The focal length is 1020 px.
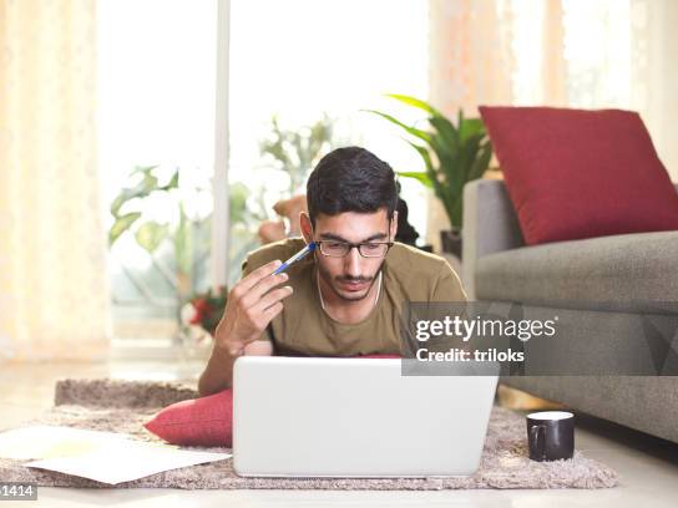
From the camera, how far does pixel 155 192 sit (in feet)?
15.4

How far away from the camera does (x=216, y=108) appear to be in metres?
4.68

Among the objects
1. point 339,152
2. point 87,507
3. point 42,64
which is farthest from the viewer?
point 42,64

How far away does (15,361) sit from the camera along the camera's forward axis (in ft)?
14.8

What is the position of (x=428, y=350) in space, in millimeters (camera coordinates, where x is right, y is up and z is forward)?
(179, -194, 2046)

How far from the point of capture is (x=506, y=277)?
2.96 meters

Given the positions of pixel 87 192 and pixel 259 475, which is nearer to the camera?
pixel 259 475

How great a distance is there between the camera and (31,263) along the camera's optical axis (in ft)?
15.0

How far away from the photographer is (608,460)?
2.13 m

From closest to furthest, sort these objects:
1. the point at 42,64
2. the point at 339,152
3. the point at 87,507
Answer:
the point at 87,507
the point at 339,152
the point at 42,64

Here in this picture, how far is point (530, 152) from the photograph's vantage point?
307 centimetres

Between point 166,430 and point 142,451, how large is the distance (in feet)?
0.73

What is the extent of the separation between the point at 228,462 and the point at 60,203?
2956mm

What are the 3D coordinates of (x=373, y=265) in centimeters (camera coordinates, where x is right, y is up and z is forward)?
(6, -2, 187)

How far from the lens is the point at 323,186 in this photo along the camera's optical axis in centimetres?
188

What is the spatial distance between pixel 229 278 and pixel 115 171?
726 millimetres

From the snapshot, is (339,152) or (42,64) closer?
(339,152)

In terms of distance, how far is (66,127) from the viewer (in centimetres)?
457

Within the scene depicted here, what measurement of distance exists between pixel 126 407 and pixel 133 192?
210cm

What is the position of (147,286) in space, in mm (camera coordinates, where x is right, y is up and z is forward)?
(-899, -155, 4772)

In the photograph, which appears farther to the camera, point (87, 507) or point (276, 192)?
point (276, 192)

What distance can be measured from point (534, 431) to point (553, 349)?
2.40 feet

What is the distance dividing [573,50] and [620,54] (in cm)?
20
